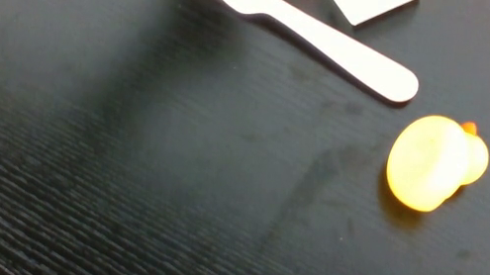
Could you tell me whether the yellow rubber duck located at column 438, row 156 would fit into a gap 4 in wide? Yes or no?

Yes

